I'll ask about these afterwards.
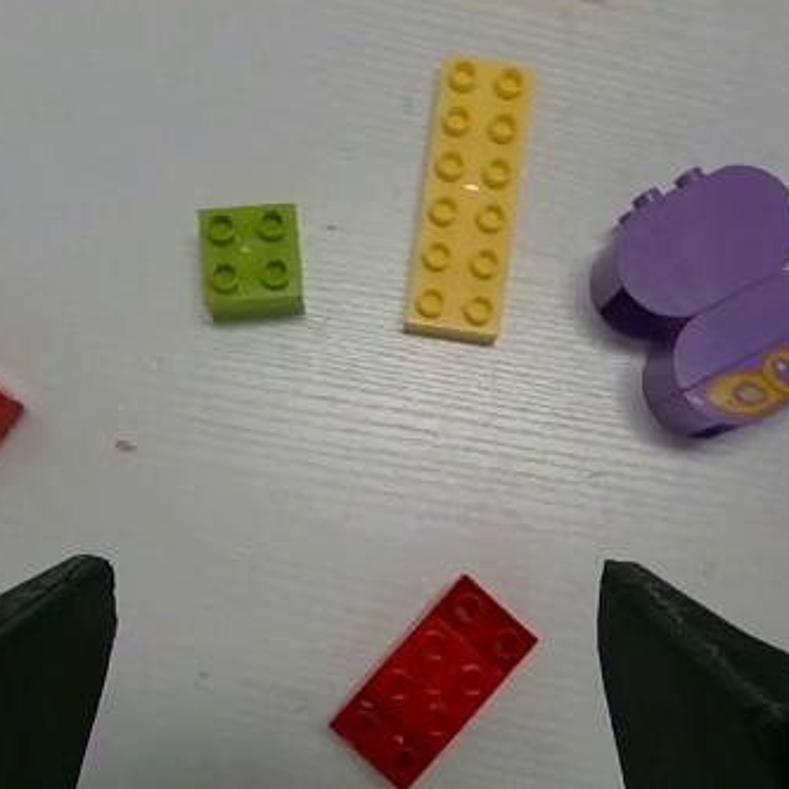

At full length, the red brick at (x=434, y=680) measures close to 63 mm.
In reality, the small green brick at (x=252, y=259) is 31 mm wide.
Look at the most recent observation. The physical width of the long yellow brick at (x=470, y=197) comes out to 31 mm.
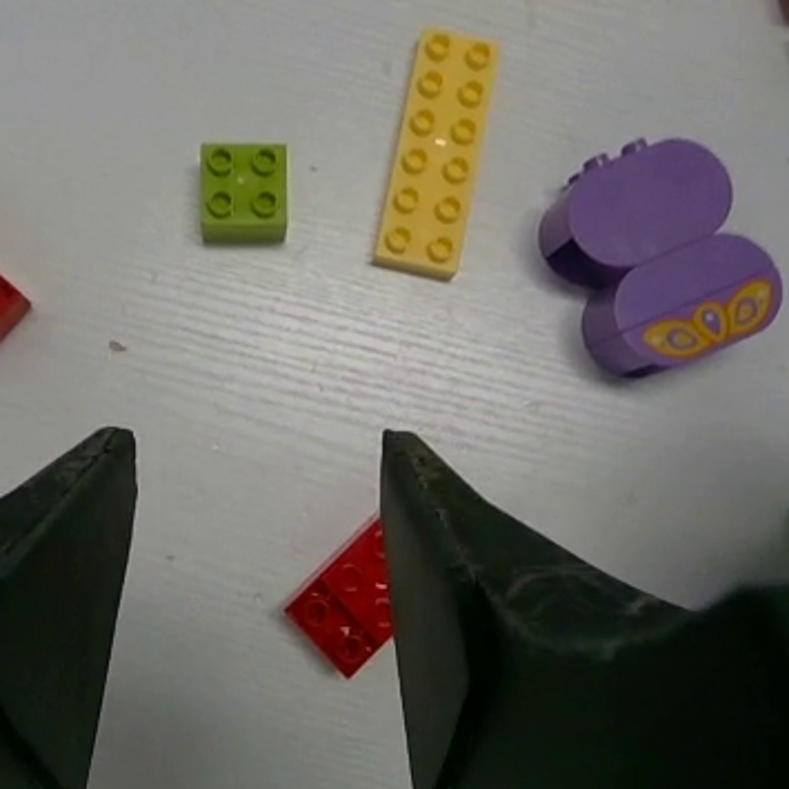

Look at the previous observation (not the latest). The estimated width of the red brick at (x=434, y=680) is 32 mm.
